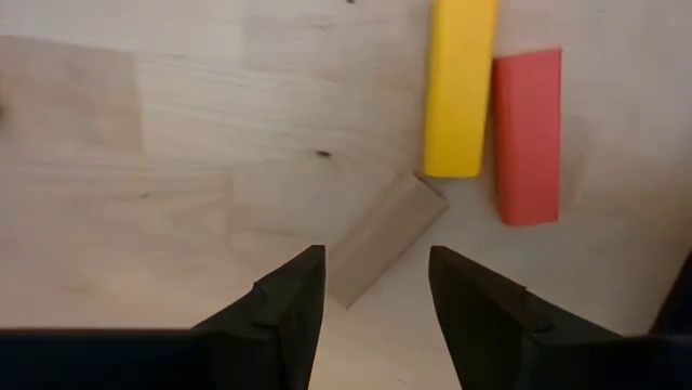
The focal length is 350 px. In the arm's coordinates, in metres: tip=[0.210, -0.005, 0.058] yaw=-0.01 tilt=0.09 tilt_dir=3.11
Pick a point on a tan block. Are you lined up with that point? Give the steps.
Tan block: pixel (385, 235)
Spot straight below the gripper: (380, 187)
Gap right in the image ≈ 0.003 m
Gap up in the image ≈ -0.026 m
Image right, in the arm's axes = (cos(yaw), sin(yaw)) = (cos(-0.01), sin(-0.01)) = (1.000, -0.010)
Image up, in the arm's axes = (-sin(yaw), cos(yaw)) = (0.010, 1.000)
Move = gap right · image right + gap up · image up = 0.003 · (1.000, -0.010) + (-0.026) · (0.010, 1.000) = (0.003, -0.026) m
Target = tip + move = (0.210, -0.005) + (0.003, -0.026) = (0.213, -0.031) m
Distance to move = √(0.003² + (-0.026)²) = 0.026 m
Lined up (within 0.02 m)? 0.026 ≥ 0.02, so no
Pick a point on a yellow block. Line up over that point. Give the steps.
Yellow block: pixel (460, 88)
Spot straight below the gripper: (380, 187)
Gap right in the image ≈ 0.030 m
Gap up in the image ≈ 0.047 m
Image right, in the arm's axes = (cos(yaw), sin(yaw)) = (cos(-0.01), sin(-0.01)) = (1.000, -0.010)
Image up, in the arm's axes = (-sin(yaw), cos(yaw)) = (0.010, 1.000)
Move = gap right · image right + gap up · image up = 0.030 · (1.000, -0.010) + 0.047 · (0.010, 1.000) = (0.030, 0.047) m
Target = tip + move = (0.210, -0.005) + (0.030, 0.047) = (0.240, 0.042) m
Distance to move = √(0.030² + 0.047²) = 0.056 m
Lined up before moving (within 0.02 m)? 0.056 ≥ 0.02, so no
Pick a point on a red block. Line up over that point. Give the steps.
Red block: pixel (528, 137)
Spot straight below the gripper: (380, 187)
Gap right in the image ≈ 0.061 m
Gap up in the image ≈ 0.028 m
Image right, in the arm's axes = (cos(yaw), sin(yaw)) = (cos(-0.01), sin(-0.01)) = (1.000, -0.010)
Image up, in the arm's axes = (-sin(yaw), cos(yaw)) = (0.010, 1.000)
Move = gap right · image right + gap up · image up = 0.061 · (1.000, -0.010) + 0.028 · (0.010, 1.000) = (0.061, 0.027) m
Target = tip + move = (0.210, -0.005) + (0.061, 0.027) = (0.271, 0.022) m
Distance to move = √(0.061² + 0.027²) = 0.067 m
Lined up before moving (within 0.02 m)? 0.067 ≥ 0.02, so no
